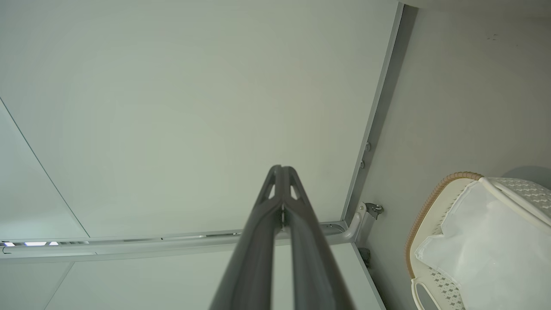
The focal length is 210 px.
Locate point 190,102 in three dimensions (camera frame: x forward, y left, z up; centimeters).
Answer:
(66.6, 26.6, 16.2)

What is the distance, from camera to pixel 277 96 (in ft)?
2.267

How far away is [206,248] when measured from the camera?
84.3cm

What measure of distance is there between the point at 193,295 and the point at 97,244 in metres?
0.489

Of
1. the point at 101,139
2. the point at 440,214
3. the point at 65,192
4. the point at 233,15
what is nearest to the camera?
the point at 440,214

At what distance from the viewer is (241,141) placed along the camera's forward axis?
0.760 m

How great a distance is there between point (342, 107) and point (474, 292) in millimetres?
573

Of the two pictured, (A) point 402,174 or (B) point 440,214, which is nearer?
(B) point 440,214

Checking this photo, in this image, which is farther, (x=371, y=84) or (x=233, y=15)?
(x=371, y=84)

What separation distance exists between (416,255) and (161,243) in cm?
86.8

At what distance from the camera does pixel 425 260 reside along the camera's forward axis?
1.531ft

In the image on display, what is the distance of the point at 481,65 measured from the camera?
0.441 m

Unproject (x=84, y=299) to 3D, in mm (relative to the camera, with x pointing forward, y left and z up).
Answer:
(659, 631, -482)

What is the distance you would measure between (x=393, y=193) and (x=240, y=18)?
753mm

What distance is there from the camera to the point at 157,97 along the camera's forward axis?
0.644 meters

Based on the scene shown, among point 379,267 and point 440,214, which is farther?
point 379,267

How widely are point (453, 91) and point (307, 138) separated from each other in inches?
16.99

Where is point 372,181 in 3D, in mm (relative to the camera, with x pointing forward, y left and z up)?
(886, -409, -113)

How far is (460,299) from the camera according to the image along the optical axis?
42.0 cm

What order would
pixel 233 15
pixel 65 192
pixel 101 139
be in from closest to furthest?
pixel 233 15 → pixel 101 139 → pixel 65 192

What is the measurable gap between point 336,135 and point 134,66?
2.243ft

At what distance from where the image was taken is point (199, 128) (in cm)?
71.3

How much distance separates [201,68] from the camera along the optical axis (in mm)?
620
